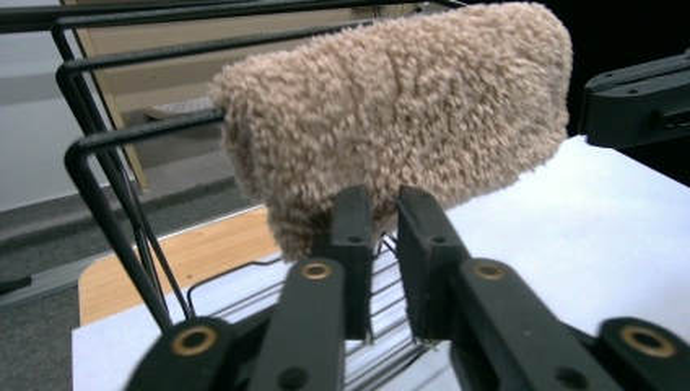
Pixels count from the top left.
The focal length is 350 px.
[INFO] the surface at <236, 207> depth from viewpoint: 133.6 centimetres
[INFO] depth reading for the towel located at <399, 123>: 12.9 centimetres
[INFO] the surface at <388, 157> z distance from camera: 12.6 centimetres
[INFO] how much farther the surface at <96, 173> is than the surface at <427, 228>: 113.5 centimetres
